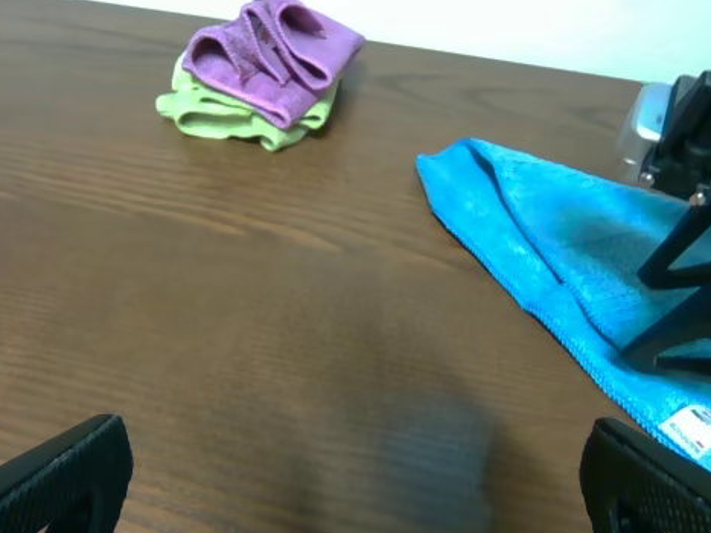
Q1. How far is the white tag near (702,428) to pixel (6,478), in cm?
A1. 29.3

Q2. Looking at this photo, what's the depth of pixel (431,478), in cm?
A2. 22.4

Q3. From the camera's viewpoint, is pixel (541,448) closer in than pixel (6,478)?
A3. no

